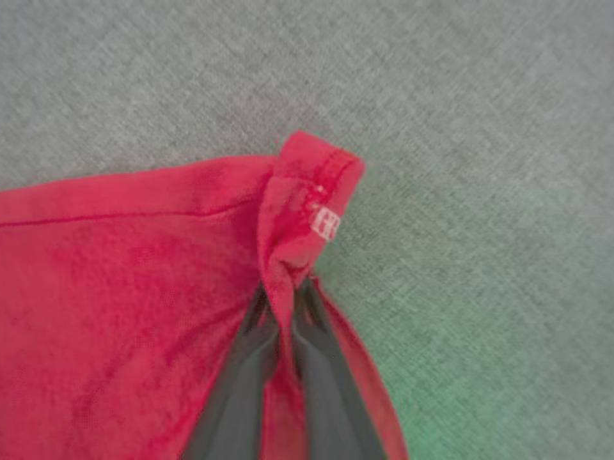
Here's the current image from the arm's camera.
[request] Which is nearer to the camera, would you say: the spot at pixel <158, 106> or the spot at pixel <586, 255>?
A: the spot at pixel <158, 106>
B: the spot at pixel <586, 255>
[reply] A
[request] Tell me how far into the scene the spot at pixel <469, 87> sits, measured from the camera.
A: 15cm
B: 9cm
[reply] B
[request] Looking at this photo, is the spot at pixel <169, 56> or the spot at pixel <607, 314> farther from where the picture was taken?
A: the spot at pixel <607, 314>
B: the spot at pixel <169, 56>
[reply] A
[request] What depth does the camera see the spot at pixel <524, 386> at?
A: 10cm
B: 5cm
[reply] A
